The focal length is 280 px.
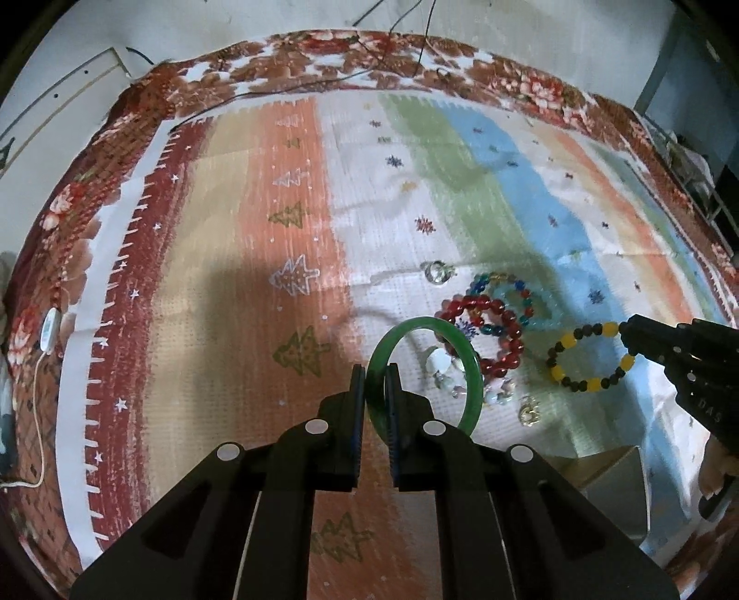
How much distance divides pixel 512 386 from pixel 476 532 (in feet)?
0.60

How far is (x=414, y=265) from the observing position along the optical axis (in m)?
0.25

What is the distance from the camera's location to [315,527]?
138mm

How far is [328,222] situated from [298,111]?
277mm

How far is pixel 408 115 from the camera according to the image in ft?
1.32

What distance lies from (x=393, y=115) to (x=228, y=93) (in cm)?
36.1

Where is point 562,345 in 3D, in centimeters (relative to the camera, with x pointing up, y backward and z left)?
(-3.8, -22.8, -18.1)

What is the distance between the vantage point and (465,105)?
1.543ft

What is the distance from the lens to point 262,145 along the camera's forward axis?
32.5 centimetres

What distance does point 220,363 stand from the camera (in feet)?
0.63

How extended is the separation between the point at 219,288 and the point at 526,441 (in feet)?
0.95

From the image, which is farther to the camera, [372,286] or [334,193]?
[334,193]

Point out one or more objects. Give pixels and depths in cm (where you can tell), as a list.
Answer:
- small gold charm [529,413]: 19.8 cm
- switch [49,323]
- green bangle [467,360]

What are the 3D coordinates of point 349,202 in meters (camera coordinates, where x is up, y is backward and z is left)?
(0.106, -0.280, 0.025)

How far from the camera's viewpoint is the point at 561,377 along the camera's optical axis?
21.6 cm

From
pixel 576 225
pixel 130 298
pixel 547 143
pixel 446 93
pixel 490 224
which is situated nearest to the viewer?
pixel 130 298

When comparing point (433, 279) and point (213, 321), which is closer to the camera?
point (213, 321)

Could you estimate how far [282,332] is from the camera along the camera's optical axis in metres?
0.21
